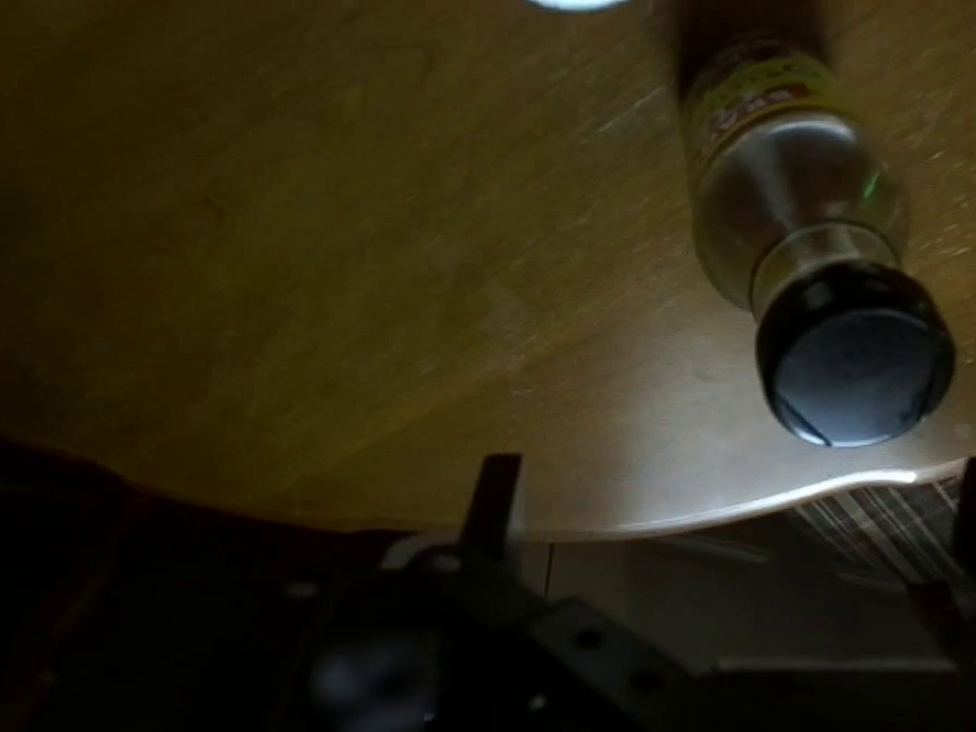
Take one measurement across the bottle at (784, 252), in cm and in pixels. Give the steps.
Actual span ~ 5.7 cm
Opposite edges: (714, 285), (903, 196)
Span in pixels = sqrt((903 - 714)**2 + (285 - 196)**2) = 209 px
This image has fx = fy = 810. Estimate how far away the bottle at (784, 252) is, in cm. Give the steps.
Depth = focal length * actual span / span in pixels = 810 * 5.7 / 209 = 22.1 cm
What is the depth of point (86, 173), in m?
0.374
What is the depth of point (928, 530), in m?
0.853
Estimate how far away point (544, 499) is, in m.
0.474
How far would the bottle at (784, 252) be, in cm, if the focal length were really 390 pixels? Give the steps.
Depth = focal length * actual span / span in pixels = 390 * 5.7 / 209 = 10.6 cm
